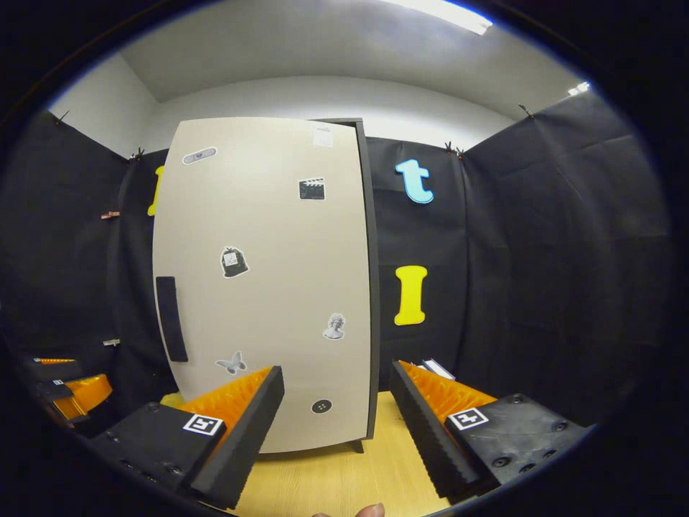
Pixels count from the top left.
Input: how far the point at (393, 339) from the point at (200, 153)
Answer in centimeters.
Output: Approximately 116.5 cm.
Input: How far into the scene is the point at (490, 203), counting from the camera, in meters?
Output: Close to 1.018 m.
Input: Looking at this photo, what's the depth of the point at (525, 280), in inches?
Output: Estimated at 31.4 in.
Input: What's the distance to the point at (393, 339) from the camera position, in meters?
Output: Its depth is about 1.102 m.
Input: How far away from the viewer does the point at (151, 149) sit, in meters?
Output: Close to 0.714 m.
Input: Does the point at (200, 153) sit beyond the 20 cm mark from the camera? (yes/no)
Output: yes
